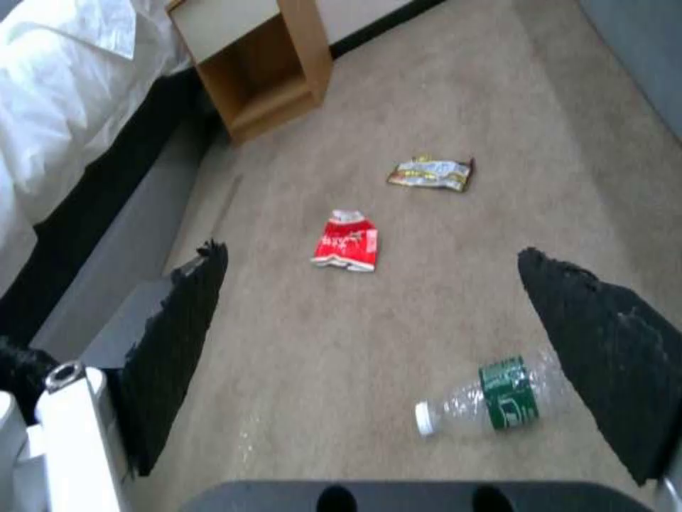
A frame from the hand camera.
Identify whichever of pixel (528, 390) and pixel (169, 75) lies farther from the camera. Use a full sentence.
Of pixel (528, 390) and pixel (169, 75), the camera is farther from pixel (169, 75).

Let me know the depth of pixel (305, 126). A rough figure will do. Use a full sentence.
Pixel (305, 126) has a depth from the camera of 1229 mm.

What's the depth of pixel (511, 388) in this frame? A rough figure will do. Use a full sentence.
The camera depth at pixel (511, 388) is 404 mm.

Please determine whether pixel (118, 252) is closer to the camera than pixel (533, 453).
nope

Estimate depth: pixel (534, 389). A rough figure will do. Use a full sentence.
The range from the camera to pixel (534, 389) is 401 mm.

